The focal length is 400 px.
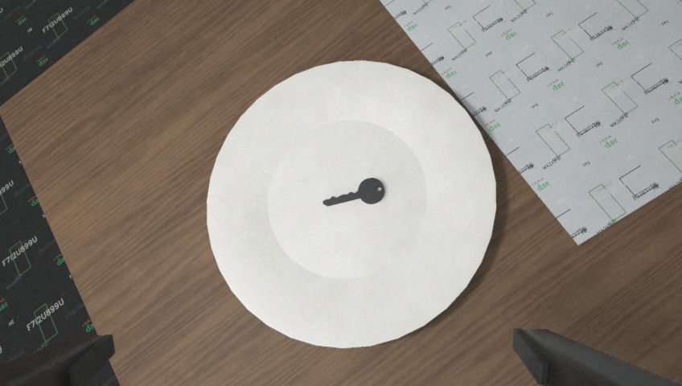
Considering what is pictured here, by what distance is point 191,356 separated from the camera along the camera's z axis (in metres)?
0.342

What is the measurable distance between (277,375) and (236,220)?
133mm

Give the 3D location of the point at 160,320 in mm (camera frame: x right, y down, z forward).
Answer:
(-160, 113, 356)

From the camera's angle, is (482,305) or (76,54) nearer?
(482,305)

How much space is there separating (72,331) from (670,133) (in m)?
1.602

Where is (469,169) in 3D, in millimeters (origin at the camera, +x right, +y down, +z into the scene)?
(102, -19, 318)

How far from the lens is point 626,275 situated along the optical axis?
0.951 ft

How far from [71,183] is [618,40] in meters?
0.525

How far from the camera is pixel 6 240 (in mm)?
1467

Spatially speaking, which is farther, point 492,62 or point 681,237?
point 492,62

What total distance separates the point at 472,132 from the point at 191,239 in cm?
26.4

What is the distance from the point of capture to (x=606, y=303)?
0.945 feet

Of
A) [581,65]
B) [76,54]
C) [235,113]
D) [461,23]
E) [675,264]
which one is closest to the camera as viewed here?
[675,264]

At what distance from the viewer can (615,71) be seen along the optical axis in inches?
12.84

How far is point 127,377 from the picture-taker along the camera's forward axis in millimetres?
350

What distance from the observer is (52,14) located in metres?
1.701

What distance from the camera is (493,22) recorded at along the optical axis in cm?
35.9

